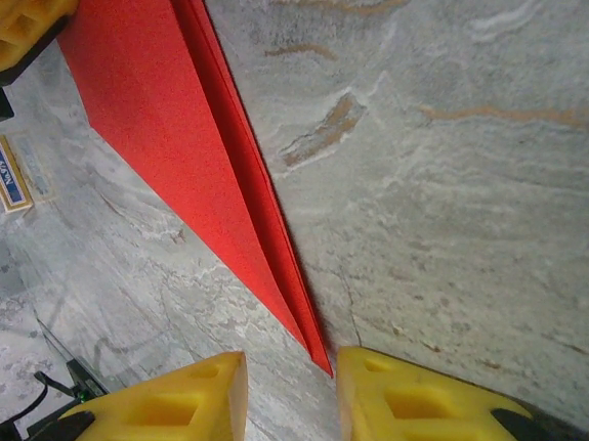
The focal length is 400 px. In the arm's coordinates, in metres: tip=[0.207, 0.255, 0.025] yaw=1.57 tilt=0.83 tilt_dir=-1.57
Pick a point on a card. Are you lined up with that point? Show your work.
Card: pixel (5, 171)
Going straight down, the gripper lands at: (321, 347)
Error right in the picture ≈ -0.317 m
Error up in the picture ≈ -0.023 m, ignoring height (the point only appears above the landing spot because of the viewpoint)
Picture right, in the arm's axes = (cos(yaw), sin(yaw)) = (cos(1.57), sin(1.57)) = (0.001, 1.000)
Picture up, in the arm's axes = (-sin(yaw), cos(yaw)) = (-1.000, 0.001)
Move = error right * picture right + error up * picture up = -0.317 * (0.001, 1.000) + (-0.023) * (-1.000, 0.001) = (0.023, -0.317) m
New position = tip + move = (0.207, 0.255) + (0.023, -0.317) = (0.230, -0.062) m
Distance to move = sqrt(0.023^2 + (-0.317)^2) = 0.318 m
Lined up (within 0.02 m)? 0.318 >= 0.02, so no
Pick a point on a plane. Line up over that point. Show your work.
Plane: pixel (164, 104)
Going straight down, the gripper lands at: (321, 347)
Error right in the picture ≈ -0.058 m
Error up in the picture ≈ 0.054 m
Picture right, in the arm's axes = (cos(yaw), sin(yaw)) = (cos(1.57), sin(1.57)) = (0.001, 1.000)
Picture up, in the arm's axes = (-sin(yaw), cos(yaw)) = (-1.000, 0.001)
Move = error right * picture right + error up * picture up = -0.058 * (0.001, 1.000) + 0.054 * (-1.000, 0.001) = (-0.054, -0.058) m
New position = tip + move = (0.207, 0.255) + (-0.054, -0.058) = (0.153, 0.197) m
Distance to move = sqrt((-0.054)^2 + (-0.058)^2) = 0.079 m
Lined up before the move (within 0.02 m)? 0.079 >= 0.02, so no
